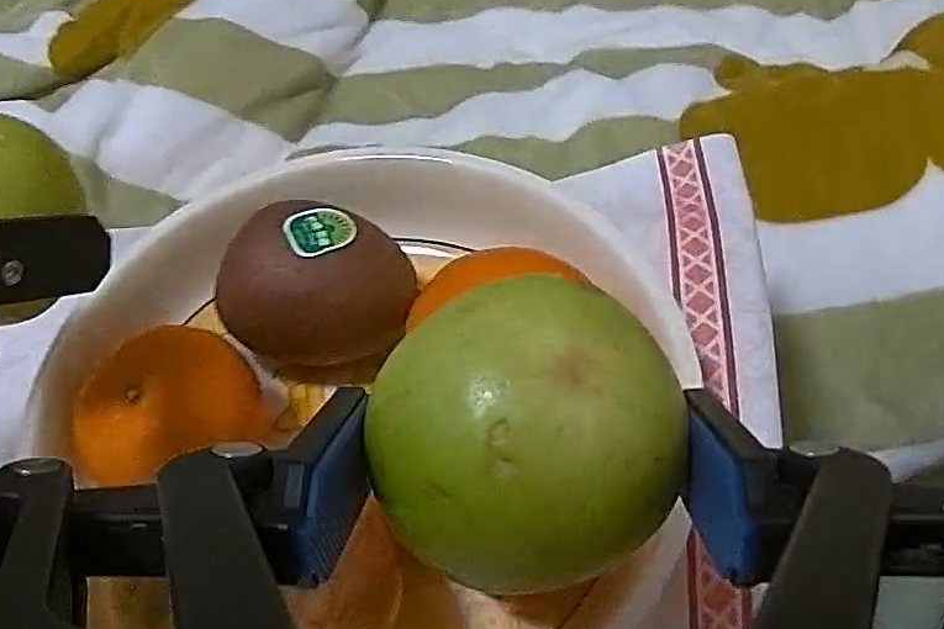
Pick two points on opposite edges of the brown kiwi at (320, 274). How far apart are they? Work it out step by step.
Actual size ≈ 5.4 cm
Endpoints: (281, 371), (346, 211)
Size in the image = √((346 - 281)² + (371 - 211)²) = 173 px
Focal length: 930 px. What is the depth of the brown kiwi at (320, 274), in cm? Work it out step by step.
Distance from the camera = focal length × actual size / size in the image = 930 × 5.4 / 173 = 29.0 cm
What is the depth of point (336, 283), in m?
0.27
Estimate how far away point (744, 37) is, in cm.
65.6
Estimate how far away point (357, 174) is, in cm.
31.1
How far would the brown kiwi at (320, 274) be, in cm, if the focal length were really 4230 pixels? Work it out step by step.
Distance from the camera = focal length × actual size / size in the image = 4230 × 5.4 / 173 = 132.0 cm
